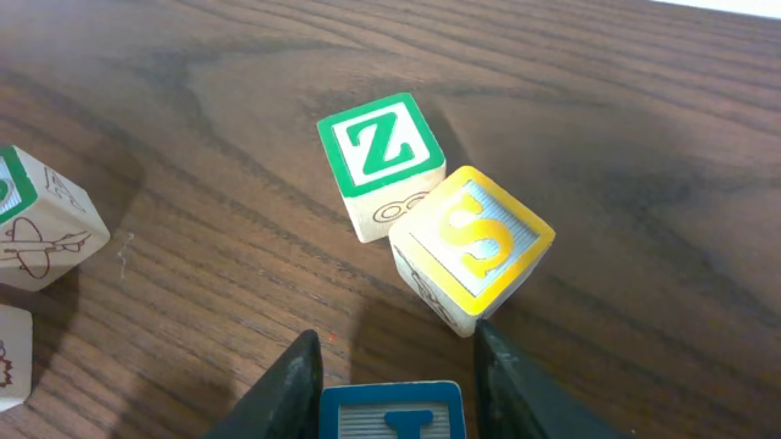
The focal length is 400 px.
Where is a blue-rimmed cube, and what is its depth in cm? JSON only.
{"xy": [399, 410], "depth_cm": 8.0}
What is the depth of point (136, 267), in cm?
13.5
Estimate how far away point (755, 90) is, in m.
0.143
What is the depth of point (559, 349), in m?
0.110
